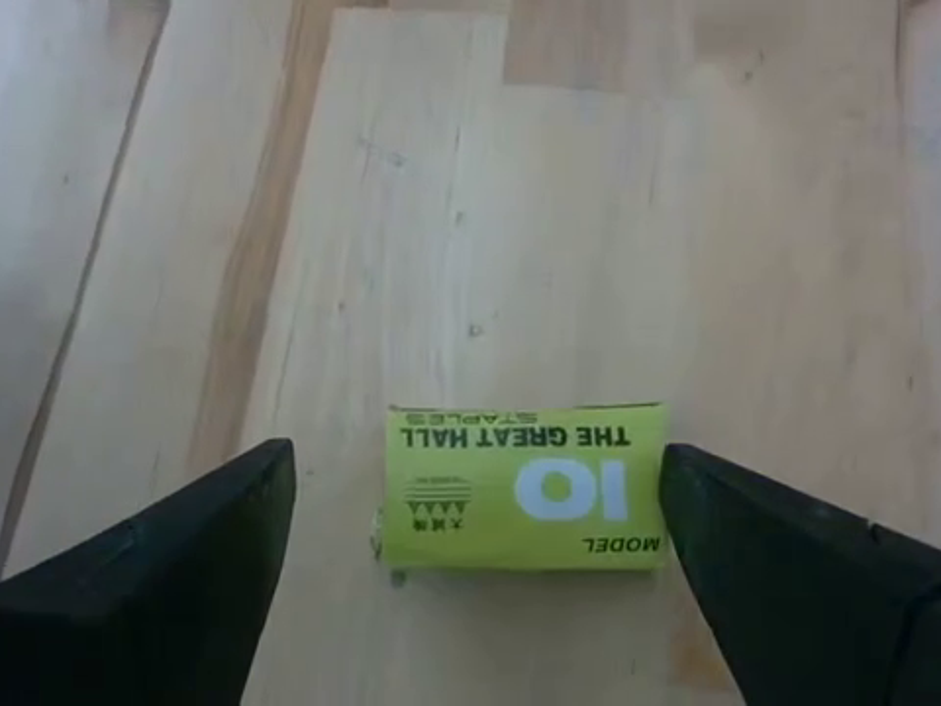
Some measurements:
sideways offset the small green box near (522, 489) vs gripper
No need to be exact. The side offset from the fingertips to the small green box works out to 7 millimetres to the right.
